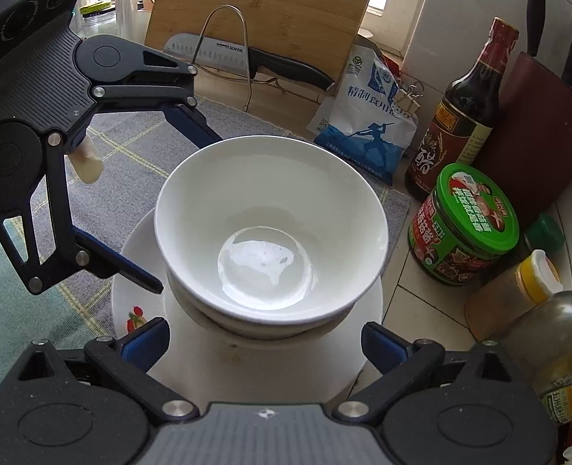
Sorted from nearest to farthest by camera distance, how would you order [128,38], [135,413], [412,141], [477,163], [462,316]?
[135,413] → [462,316] → [477,163] → [412,141] → [128,38]

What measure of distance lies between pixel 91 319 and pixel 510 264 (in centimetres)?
37.8

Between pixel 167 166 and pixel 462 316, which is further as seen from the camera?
pixel 167 166

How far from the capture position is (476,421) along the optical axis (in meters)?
0.044

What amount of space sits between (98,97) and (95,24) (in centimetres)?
54.8

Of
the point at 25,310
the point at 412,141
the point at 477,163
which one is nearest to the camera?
the point at 25,310

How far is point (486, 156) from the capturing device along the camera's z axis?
268mm

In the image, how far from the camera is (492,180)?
27.4 cm

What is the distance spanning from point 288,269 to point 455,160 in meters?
0.254

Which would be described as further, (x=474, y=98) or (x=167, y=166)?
(x=167, y=166)

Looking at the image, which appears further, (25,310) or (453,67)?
(453,67)

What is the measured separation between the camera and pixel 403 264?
10.88 inches

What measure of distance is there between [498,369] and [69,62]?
23.7 cm

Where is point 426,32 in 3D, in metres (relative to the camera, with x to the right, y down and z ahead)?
(0.189, -0.267, 0.297)

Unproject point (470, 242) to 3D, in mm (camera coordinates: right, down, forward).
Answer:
(159, 6, 221)

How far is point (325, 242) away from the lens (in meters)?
0.141

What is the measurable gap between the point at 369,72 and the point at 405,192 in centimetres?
16.2

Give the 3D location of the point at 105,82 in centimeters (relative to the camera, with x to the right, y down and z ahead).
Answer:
(-10.3, -9.0, 13.5)

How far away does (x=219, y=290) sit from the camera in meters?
0.127

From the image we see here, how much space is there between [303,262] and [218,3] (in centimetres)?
43.1

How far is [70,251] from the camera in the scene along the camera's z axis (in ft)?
0.379

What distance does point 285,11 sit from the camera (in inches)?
12.87

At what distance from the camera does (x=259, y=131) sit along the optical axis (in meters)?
0.368
